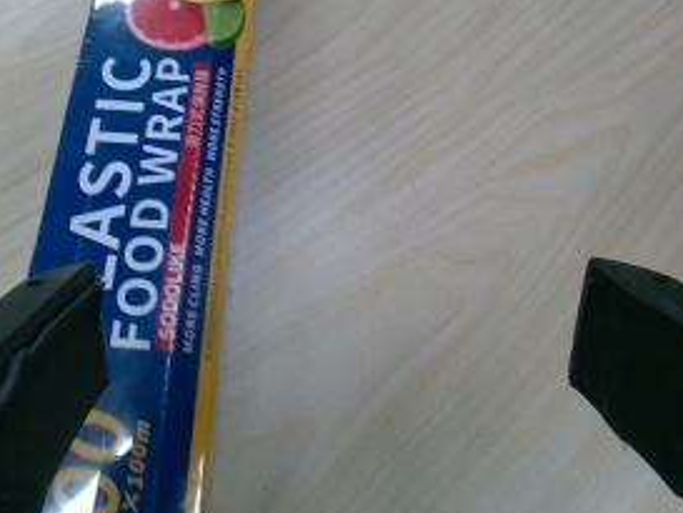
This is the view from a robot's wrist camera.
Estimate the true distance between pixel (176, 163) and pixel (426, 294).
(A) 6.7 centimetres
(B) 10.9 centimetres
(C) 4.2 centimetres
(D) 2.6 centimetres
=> B
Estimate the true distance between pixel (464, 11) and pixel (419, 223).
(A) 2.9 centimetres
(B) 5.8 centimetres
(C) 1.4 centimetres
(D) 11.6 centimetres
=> D
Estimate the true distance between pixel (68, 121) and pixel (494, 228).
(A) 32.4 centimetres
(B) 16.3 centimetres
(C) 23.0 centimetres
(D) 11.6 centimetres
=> B
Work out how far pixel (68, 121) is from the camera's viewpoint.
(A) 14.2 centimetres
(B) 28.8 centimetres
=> A
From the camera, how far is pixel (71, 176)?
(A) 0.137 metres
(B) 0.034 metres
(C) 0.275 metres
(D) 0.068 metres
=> A
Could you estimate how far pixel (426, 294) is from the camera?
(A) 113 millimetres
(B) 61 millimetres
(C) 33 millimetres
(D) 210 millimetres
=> D
